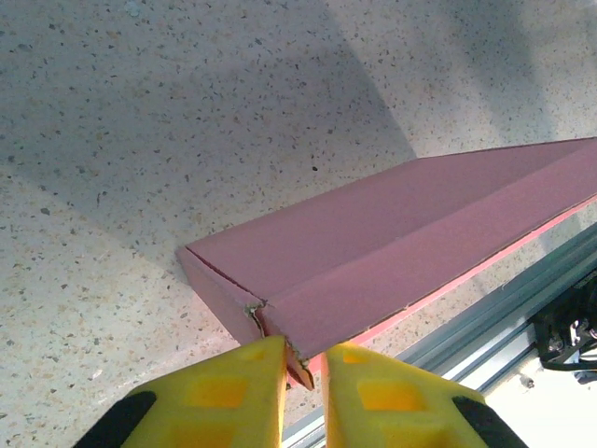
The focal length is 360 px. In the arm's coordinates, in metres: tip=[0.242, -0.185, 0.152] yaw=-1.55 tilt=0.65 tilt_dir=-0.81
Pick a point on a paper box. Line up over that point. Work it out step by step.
Paper box: at (312, 273)
Spot straight below the gripper: (301, 355)
Error right in the picture ≈ 0.017 m
Error up in the picture ≈ 0.016 m
Picture right, in the arm's axes = (cos(yaw), sin(yaw)) = (cos(-1.55), sin(-1.55)) = (0.021, -1.000)
Picture up, in the arm's axes = (-sin(yaw), cos(yaw)) = (1.000, 0.021)
Move = error right × picture right + error up × picture up = 0.017 × (0.021, -1.000) + 0.016 × (1.000, 0.021) = (0.016, -0.017) m
Target = tip + move = (0.242, -0.185) + (0.016, -0.017) = (0.258, -0.202) m
Length of the move = √(0.016² + (-0.017)²) = 0.023 m
Already lined up (within 0.02 m)? 0.023 ≥ 0.02, so no
